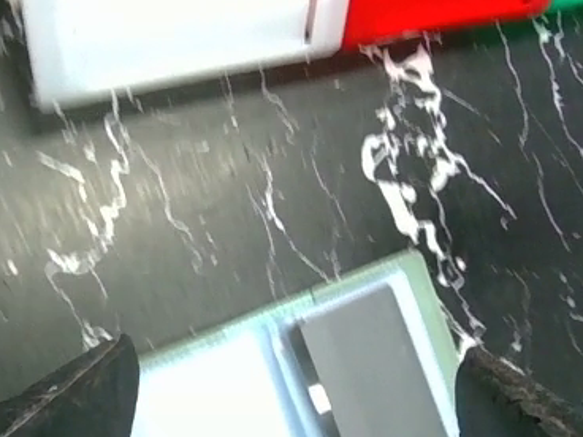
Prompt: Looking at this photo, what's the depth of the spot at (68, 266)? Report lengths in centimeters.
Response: Maybe 25.4 cm.

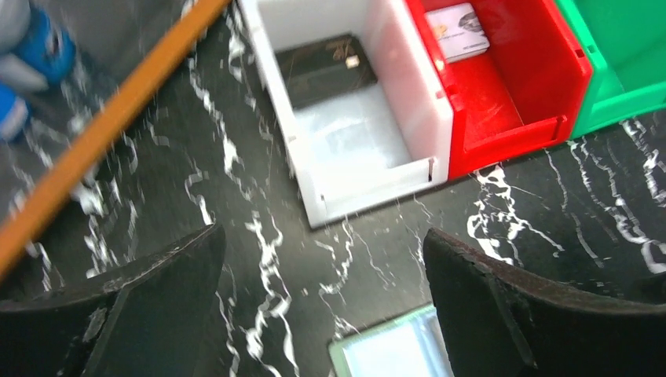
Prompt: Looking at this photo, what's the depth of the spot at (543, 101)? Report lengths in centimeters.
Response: Maybe 30.1 cm.

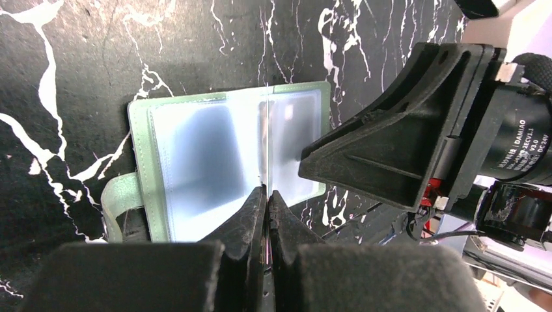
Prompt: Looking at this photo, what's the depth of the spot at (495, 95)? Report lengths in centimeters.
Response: Maybe 14.3 cm.

